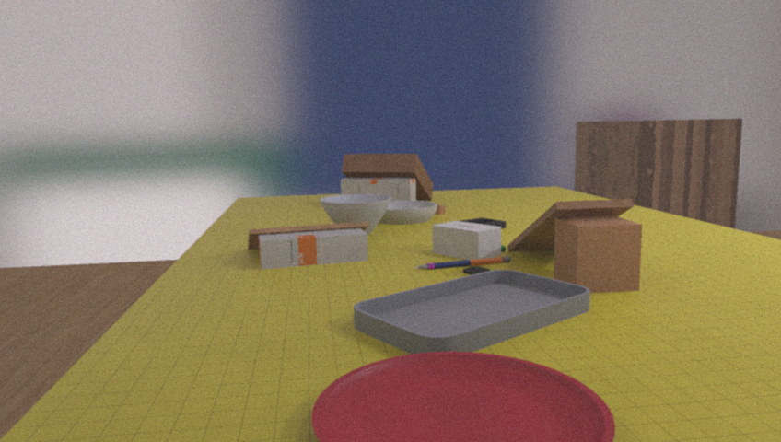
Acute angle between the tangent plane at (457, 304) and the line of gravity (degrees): 90°
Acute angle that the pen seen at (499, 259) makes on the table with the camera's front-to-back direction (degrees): 74°
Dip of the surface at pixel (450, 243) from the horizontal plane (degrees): 90°
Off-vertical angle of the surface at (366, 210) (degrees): 26°
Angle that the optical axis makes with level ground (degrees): 9°
